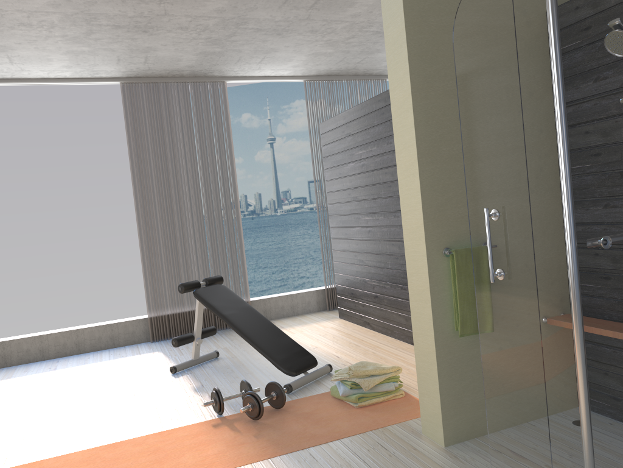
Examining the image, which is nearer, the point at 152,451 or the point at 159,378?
the point at 152,451

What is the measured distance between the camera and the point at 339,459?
264 cm

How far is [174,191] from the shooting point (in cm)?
579

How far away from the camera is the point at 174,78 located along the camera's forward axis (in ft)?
18.8

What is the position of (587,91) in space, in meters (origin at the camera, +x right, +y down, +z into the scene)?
(0.94, -0.49, 1.85)

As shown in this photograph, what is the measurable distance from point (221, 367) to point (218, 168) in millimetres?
2343

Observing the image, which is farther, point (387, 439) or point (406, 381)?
point (406, 381)

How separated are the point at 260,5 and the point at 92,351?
3.80m

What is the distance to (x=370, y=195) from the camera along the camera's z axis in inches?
195

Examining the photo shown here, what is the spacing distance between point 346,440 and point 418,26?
6.97 feet

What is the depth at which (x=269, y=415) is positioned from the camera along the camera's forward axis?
10.9 ft

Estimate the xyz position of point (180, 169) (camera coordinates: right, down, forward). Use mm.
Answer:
(-1414, -699, 5817)

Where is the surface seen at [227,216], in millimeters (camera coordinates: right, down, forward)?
(-937, -193, 6002)

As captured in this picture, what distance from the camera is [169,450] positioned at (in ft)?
9.70

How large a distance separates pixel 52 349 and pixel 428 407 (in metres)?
4.18

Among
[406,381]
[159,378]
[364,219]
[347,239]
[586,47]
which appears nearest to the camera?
[586,47]

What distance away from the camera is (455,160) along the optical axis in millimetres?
2667

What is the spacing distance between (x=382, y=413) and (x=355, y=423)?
0.20 meters

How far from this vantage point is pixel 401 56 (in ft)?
8.59

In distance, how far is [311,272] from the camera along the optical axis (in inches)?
1406

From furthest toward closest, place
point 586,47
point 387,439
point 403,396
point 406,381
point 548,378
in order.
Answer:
1. point 406,381
2. point 403,396
3. point 387,439
4. point 548,378
5. point 586,47

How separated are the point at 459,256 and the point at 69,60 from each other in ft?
13.0
